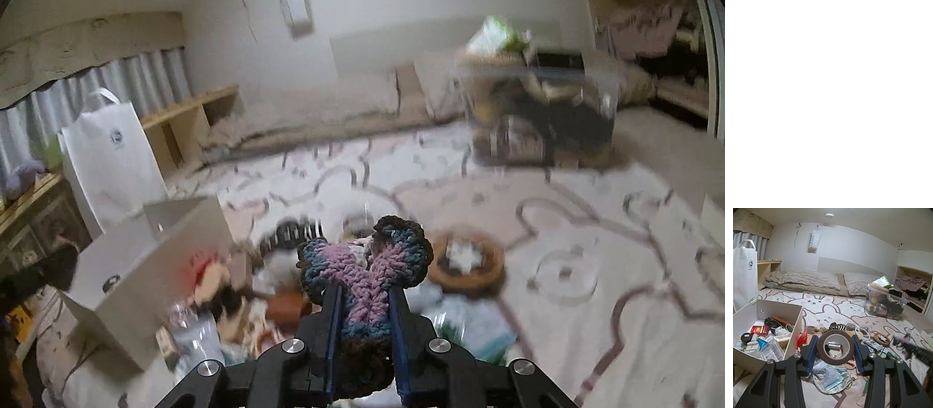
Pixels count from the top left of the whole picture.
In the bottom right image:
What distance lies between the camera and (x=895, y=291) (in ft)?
2.00

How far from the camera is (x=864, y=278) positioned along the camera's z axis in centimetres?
115.8

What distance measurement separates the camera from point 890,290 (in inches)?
25.01

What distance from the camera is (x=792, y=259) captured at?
115.5cm

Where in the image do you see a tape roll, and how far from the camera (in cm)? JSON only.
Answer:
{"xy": [835, 347], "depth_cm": 33.7}

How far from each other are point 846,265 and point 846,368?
52.38 inches

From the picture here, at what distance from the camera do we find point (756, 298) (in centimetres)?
46.5

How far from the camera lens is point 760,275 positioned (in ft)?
2.75

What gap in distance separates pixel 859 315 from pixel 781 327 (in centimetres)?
52.2

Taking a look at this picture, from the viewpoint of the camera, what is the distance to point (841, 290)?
1.01 meters

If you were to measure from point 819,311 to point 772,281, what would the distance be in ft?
2.22

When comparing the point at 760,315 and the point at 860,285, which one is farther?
the point at 860,285

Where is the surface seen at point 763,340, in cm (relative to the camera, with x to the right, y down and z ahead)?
(-23.2, 10.2, 23.5)

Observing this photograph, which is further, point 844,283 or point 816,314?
point 844,283

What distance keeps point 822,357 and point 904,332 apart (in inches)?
26.51

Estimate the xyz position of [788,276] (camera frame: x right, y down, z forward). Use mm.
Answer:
(-461, -335, 866)

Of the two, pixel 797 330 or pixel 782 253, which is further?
pixel 782 253

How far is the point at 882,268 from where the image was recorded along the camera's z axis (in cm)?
135.8
